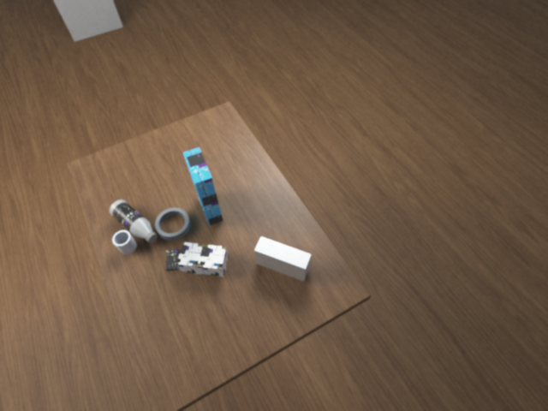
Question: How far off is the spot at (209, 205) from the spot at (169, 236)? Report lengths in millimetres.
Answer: 152 millimetres

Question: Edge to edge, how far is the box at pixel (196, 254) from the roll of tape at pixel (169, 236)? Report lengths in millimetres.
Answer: 47 millimetres

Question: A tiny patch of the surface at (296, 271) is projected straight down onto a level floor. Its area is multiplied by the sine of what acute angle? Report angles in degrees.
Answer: 1°

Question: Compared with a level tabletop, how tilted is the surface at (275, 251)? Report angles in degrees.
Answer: 0°

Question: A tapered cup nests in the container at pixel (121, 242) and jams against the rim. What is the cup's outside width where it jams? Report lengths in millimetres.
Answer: 39 millimetres

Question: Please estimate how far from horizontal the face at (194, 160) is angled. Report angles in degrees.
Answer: 0°

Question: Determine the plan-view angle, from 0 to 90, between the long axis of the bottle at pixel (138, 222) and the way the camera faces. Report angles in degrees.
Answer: 48°

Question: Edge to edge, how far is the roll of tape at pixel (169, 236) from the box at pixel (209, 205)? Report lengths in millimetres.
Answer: 47 millimetres

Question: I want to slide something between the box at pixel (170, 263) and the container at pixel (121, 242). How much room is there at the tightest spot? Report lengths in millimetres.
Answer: 93 millimetres

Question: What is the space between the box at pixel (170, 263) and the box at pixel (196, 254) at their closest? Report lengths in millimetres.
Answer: 10 millimetres

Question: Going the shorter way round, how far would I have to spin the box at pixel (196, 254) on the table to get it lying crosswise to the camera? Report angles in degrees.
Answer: 8°

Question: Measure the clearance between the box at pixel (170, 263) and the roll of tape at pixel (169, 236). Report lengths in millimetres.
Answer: 33 millimetres

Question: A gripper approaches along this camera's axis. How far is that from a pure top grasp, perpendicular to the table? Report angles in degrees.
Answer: 33°

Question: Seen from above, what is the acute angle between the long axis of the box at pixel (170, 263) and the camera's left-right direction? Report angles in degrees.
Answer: 83°

